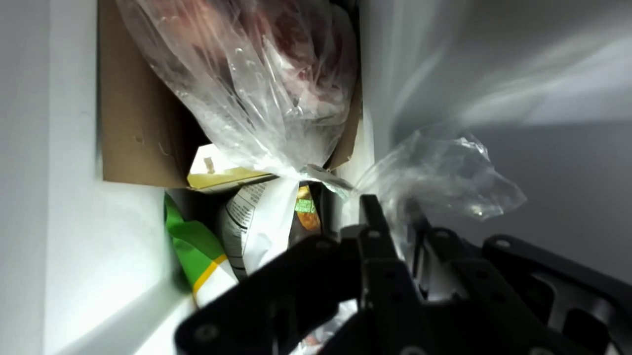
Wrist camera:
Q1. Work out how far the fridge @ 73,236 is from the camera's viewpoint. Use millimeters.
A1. It's about 149 mm away.

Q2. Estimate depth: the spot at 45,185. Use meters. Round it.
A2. 0.12 m from the camera.

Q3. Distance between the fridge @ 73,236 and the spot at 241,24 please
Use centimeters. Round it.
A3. Roughly 14 cm.

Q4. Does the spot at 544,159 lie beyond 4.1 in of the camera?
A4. Yes

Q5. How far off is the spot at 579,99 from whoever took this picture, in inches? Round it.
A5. The depth is 8 in.

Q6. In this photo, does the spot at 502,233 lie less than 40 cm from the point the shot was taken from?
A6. Yes

